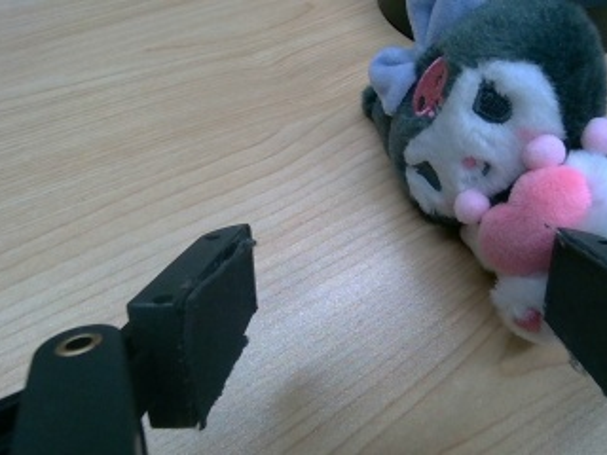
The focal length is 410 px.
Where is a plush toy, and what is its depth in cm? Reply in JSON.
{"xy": [484, 99], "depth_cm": 11.8}
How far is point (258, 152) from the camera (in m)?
0.173
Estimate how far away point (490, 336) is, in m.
0.127
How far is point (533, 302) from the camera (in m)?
0.098
